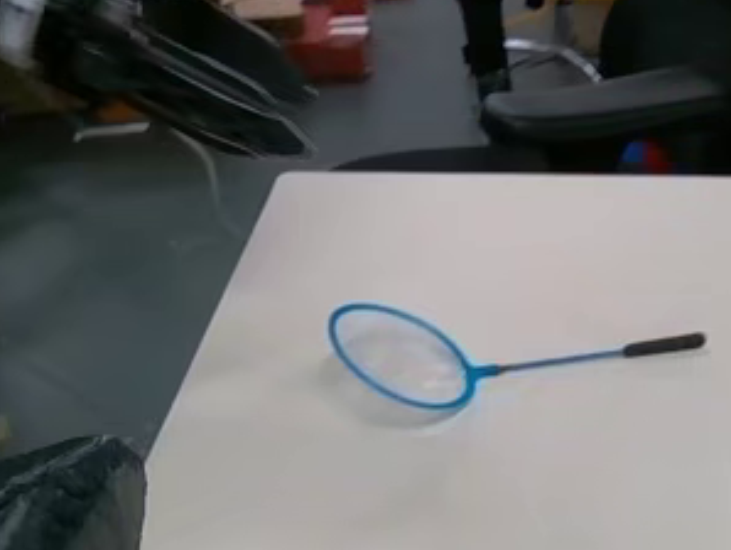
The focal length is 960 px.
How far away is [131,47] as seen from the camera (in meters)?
0.36

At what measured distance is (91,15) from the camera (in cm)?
36.1

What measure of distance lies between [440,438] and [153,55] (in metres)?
0.19

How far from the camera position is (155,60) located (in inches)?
14.47

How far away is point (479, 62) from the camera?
102.4 cm

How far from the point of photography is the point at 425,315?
483mm

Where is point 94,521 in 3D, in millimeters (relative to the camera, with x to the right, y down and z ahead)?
(-23, 21, 79)

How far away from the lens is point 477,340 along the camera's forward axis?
465mm

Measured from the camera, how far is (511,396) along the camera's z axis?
0.43m

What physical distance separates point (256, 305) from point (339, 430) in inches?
4.60

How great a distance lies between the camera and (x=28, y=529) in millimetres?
70

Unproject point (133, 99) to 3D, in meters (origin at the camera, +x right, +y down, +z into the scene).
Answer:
(-0.089, -0.067, 0.380)

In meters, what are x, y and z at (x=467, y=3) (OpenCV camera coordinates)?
(0.104, -0.275, 1.000)

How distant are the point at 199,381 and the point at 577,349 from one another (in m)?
0.18

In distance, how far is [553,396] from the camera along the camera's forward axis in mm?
424
